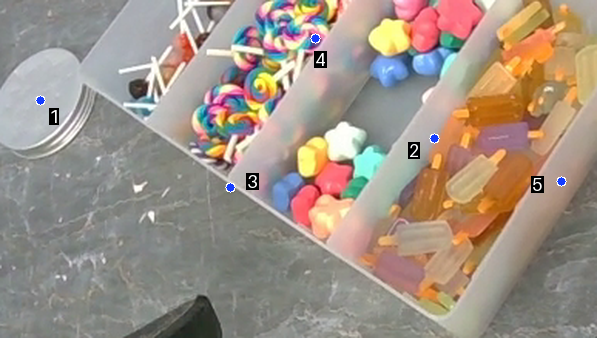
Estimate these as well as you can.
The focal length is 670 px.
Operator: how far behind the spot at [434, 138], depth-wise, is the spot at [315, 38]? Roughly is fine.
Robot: Around 5 centimeters
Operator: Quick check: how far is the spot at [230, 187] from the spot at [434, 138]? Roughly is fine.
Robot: Around 14 centimeters
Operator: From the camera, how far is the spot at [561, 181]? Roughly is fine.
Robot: Around 30 centimeters
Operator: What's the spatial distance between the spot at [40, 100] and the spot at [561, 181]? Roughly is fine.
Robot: Around 38 centimeters
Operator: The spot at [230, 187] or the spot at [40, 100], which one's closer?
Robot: The spot at [230, 187]
